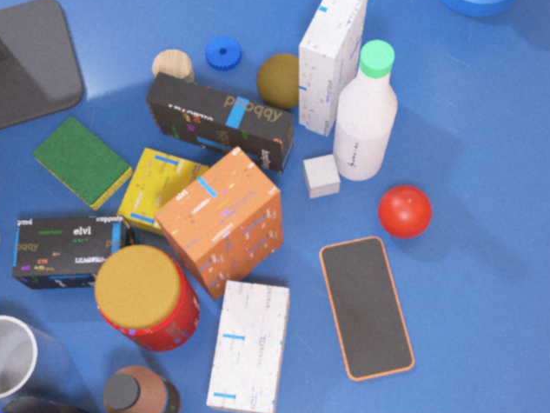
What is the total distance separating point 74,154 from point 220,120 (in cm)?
19.1

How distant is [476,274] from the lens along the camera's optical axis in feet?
2.640

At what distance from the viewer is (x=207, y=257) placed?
2.159 ft

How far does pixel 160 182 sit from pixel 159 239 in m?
0.067

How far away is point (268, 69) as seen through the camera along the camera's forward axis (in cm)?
83.1

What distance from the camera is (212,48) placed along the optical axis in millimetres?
902

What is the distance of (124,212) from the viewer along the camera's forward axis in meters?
0.812

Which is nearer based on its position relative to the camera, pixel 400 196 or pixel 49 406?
pixel 49 406

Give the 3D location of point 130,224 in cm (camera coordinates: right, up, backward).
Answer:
(-16.9, -2.1, -83.4)

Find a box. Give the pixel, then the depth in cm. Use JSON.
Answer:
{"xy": [156, 187], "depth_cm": 82.1}

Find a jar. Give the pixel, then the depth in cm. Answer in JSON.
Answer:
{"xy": [147, 298], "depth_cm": 66.5}

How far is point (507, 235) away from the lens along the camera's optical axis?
819 millimetres

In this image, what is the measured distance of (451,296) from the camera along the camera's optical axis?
79.7cm

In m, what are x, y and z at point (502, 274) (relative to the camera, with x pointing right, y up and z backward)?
(0.259, -0.077, -0.804)

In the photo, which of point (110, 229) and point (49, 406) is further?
point (110, 229)

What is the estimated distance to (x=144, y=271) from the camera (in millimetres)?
674

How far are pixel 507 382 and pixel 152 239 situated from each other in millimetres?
428

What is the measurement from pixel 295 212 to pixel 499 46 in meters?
0.344
